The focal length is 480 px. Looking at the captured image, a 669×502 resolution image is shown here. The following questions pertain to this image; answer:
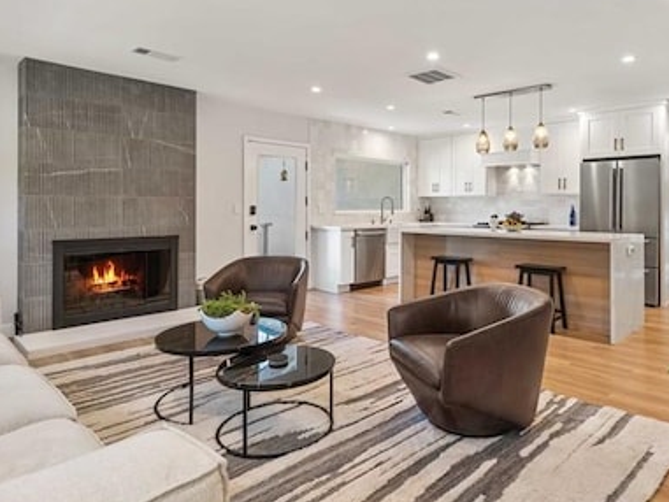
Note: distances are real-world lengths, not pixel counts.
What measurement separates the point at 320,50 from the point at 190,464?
354cm

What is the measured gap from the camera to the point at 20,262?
4800mm

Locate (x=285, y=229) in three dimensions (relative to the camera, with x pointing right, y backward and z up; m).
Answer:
(-0.64, -6.94, 0.34)

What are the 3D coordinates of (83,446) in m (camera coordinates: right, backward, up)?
(-0.73, -1.64, -0.57)

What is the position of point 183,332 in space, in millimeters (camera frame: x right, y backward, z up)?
(-883, -3154, -475)

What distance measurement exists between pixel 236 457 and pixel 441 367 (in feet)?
3.55

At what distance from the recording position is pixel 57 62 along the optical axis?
15.3 ft

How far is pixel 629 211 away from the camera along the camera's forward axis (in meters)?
5.42

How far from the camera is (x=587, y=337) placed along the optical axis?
4296 millimetres

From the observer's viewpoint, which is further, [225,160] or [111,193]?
[225,160]

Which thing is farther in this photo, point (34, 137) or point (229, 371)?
point (34, 137)

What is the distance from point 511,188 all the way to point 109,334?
18.8 feet

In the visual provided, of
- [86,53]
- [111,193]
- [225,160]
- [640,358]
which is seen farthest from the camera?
[225,160]

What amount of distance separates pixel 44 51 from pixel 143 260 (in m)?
2.21

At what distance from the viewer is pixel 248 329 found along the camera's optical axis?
315 cm

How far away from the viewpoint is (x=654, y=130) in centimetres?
515

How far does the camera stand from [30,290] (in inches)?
190

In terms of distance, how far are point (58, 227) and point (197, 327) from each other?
7.87 ft

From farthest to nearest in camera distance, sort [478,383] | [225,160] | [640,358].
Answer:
[225,160], [640,358], [478,383]

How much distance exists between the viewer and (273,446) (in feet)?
8.53

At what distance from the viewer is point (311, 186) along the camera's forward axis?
703 centimetres

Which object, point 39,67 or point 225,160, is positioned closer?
point 39,67

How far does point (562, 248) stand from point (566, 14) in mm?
2323
